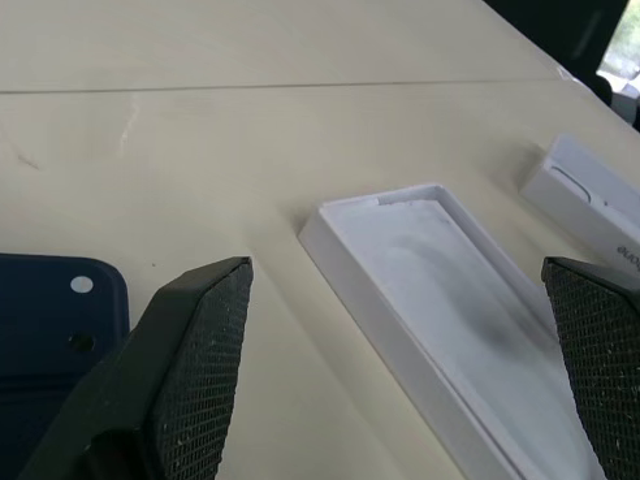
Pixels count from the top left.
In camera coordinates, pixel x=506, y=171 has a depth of 371 millimetres.
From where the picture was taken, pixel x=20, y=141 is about 195 millimetres away.
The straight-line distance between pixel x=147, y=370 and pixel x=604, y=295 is 67 millimetres.
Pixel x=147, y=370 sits 64 millimetres from the camera.
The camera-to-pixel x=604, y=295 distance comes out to 78 millimetres.
